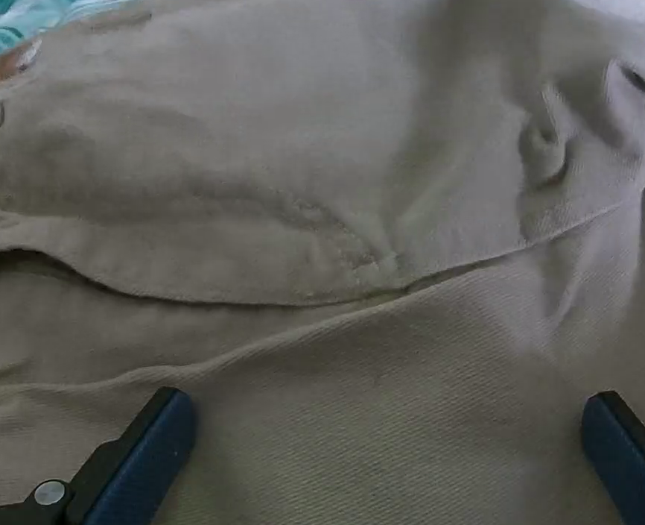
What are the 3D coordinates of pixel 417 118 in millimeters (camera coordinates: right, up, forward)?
(32, 51, 153)

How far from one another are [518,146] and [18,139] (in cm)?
16.3

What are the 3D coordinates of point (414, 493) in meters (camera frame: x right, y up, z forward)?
(0.017, -0.045, 0.081)

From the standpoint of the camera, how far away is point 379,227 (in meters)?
0.12

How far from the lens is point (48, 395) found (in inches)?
3.55

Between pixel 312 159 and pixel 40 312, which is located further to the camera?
pixel 312 159

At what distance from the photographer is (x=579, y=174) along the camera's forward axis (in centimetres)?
12.4

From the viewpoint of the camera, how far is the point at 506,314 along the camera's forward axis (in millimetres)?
98

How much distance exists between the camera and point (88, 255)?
108mm

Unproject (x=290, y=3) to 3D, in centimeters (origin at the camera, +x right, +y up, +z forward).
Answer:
(-2.0, 13.3, 21.0)

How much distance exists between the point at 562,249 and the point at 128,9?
268 mm

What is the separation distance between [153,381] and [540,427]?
0.277 ft

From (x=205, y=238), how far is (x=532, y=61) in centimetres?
15.4

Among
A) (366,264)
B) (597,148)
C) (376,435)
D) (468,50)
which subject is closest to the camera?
(376,435)

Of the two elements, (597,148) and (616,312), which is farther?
(597,148)

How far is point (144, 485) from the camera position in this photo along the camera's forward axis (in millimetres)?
76

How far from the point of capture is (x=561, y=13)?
18.1cm

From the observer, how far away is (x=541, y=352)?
0.09m

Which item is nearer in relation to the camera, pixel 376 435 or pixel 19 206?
pixel 376 435

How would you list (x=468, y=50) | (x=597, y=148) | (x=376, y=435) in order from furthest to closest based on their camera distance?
1. (x=468, y=50)
2. (x=597, y=148)
3. (x=376, y=435)

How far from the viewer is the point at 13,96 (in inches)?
5.80

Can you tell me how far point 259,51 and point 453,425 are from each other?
0.16m

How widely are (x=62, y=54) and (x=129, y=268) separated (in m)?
0.17
